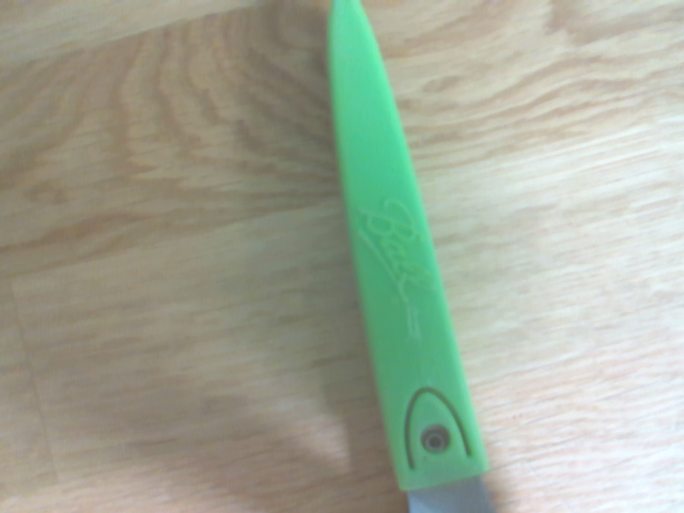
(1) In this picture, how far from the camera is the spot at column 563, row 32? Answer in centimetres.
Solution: 15.8 centimetres from the camera.
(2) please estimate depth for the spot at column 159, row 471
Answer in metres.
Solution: It's 0.155 metres away.
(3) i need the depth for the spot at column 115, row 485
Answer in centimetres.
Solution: Maybe 15.4 centimetres.
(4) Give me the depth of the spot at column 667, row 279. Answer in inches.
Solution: I'd say 6.2 inches.
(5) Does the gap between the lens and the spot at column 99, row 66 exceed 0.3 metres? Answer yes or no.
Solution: No
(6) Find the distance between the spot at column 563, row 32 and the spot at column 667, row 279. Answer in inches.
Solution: Roughly 2.5 inches in a straight line.
